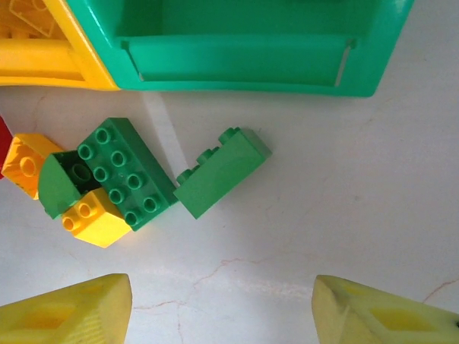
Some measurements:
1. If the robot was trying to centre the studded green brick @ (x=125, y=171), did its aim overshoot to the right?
yes
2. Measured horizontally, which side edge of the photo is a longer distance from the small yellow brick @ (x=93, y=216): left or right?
right
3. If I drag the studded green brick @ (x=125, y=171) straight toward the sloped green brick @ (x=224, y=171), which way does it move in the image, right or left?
right
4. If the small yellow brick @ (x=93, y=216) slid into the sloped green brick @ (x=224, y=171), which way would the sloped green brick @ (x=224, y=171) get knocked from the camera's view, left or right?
right
